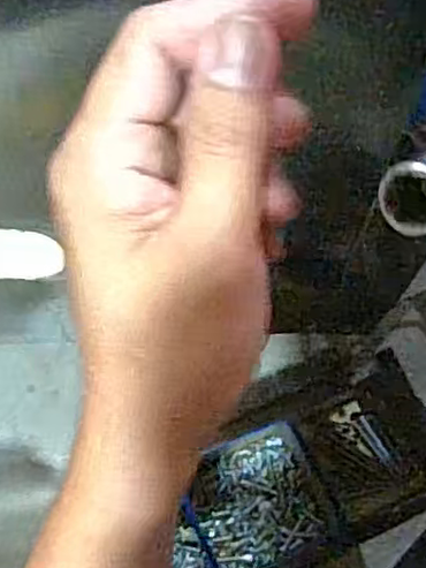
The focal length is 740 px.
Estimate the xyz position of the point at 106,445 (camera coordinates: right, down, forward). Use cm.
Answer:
(-3.3, 5.0, 22.6)

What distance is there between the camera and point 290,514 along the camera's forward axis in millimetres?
670

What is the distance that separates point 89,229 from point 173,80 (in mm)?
47

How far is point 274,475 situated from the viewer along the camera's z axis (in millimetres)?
685

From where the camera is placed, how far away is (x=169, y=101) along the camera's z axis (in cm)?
21.7

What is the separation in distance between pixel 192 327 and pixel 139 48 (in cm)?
7.7

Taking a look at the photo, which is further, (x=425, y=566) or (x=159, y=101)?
(x=425, y=566)

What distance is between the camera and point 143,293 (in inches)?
8.18

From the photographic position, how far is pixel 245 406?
726 mm

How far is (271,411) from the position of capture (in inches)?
28.61

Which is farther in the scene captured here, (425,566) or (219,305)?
(425,566)

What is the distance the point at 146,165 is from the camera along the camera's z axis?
0.716 feet

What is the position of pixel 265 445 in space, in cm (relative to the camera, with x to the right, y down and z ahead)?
(5.1, 15.5, 69.9)

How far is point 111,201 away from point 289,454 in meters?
0.524

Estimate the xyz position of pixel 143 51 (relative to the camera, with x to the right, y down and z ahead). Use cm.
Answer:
(-1.9, -6.2, 21.6)

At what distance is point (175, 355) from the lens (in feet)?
0.685

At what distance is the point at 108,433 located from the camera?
0.225 m

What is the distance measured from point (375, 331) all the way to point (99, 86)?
0.551 m

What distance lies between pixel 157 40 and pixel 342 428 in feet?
1.860
